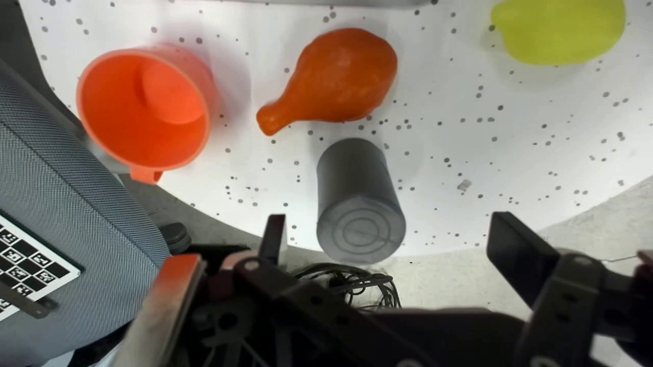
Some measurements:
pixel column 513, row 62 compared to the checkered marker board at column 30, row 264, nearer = pixel column 513, row 62
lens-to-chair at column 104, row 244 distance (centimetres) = 39.6
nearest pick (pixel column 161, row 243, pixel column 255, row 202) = pixel column 255, row 202
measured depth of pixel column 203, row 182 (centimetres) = 23.6
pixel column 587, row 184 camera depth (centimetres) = 23.8
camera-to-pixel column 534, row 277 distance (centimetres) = 12.8
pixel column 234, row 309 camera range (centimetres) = 11.4
